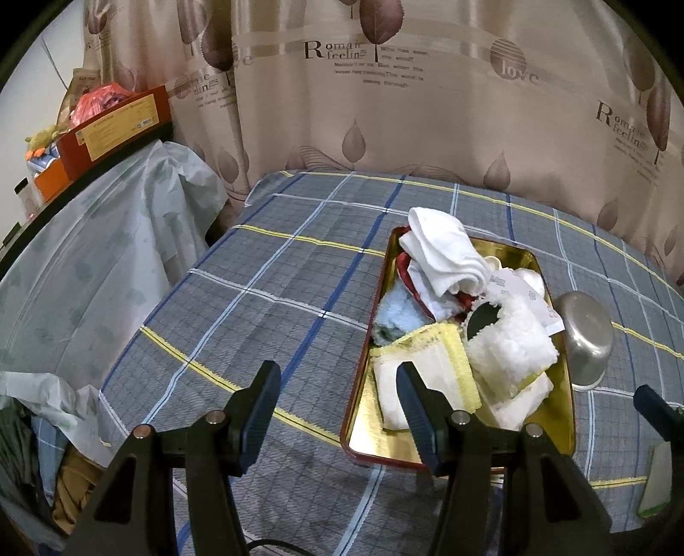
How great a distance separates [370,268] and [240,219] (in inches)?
9.91

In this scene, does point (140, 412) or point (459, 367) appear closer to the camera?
point (459, 367)

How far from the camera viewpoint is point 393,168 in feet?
1.57

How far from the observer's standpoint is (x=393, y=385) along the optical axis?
0.611ft

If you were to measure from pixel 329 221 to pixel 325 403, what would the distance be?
0.27 metres

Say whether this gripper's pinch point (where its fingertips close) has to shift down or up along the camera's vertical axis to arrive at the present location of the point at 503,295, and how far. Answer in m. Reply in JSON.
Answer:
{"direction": "up", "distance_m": 0.034}

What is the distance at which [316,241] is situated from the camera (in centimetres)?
35.5

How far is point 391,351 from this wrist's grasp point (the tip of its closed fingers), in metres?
0.08

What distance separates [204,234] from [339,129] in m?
0.58

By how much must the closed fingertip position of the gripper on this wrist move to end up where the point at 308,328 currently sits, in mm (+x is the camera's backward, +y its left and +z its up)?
(-127, 29, 1)

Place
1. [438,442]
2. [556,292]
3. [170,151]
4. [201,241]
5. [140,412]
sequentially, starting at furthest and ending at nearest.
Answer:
1. [201,241]
2. [170,151]
3. [556,292]
4. [140,412]
5. [438,442]

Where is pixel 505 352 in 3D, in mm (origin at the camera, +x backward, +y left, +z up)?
(-137, -105, -36)

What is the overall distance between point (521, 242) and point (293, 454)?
409 mm

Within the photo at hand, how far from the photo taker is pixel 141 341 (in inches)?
10.04

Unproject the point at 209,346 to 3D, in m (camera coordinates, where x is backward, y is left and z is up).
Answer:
(-0.248, 0.134, -0.054)

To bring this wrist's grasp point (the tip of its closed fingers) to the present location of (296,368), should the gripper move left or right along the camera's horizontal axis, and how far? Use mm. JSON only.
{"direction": "left", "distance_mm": 37}

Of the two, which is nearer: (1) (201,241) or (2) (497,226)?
(2) (497,226)

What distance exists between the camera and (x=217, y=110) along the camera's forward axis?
0.39 m

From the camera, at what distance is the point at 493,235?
0.34 m

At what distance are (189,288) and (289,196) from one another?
253 mm

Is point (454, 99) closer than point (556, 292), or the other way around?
point (556, 292)

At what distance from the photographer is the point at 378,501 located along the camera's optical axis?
0.14 m

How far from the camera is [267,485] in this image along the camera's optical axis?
15.7 centimetres

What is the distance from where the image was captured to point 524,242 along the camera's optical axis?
0.33 metres

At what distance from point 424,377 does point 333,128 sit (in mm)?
499

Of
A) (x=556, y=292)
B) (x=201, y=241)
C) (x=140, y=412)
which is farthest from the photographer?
(x=201, y=241)

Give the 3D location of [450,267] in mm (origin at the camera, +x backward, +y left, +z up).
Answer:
(-178, -82, 20)
